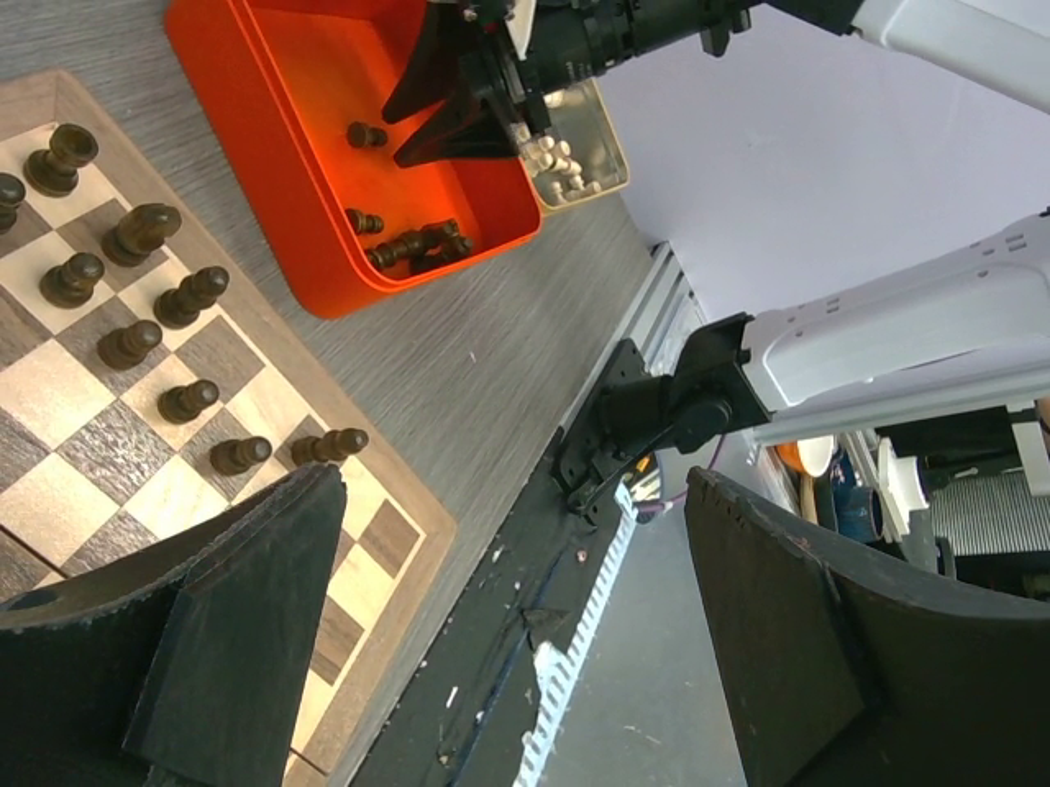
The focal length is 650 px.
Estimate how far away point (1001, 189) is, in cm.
63.0
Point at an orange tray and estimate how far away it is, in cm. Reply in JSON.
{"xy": [256, 69], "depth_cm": 30.4}
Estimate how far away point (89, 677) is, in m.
0.061
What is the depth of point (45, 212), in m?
0.242
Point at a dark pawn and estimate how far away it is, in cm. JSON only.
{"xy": [68, 286], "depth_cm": 23.1}
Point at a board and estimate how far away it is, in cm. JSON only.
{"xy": [104, 479], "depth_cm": 23.7}
